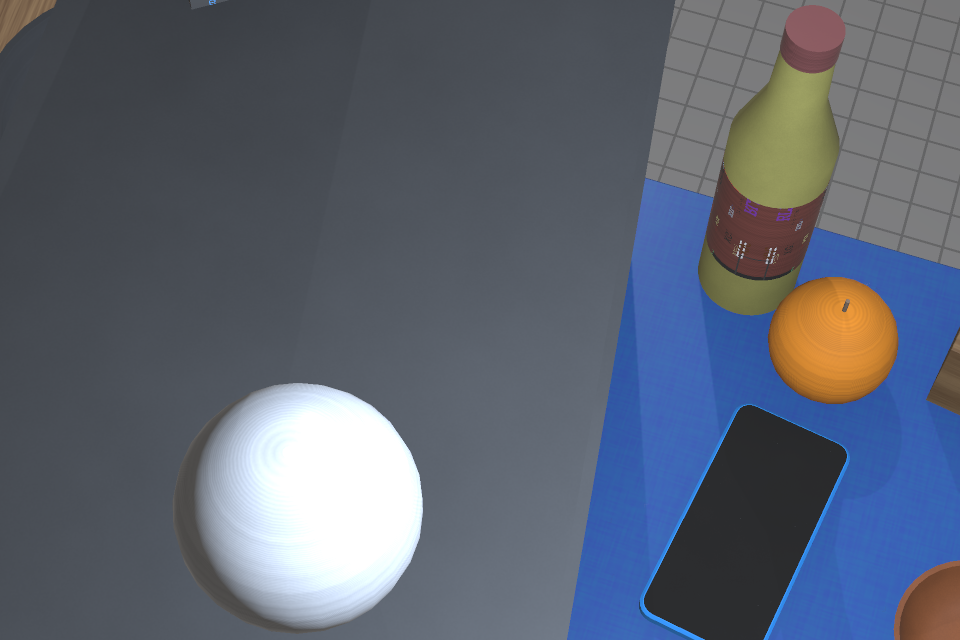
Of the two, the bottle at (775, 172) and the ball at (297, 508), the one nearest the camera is the ball.
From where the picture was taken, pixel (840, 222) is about 217.1 cm away.
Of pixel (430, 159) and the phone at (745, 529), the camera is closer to pixel (430, 159).
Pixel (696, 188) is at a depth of 219.3 cm.
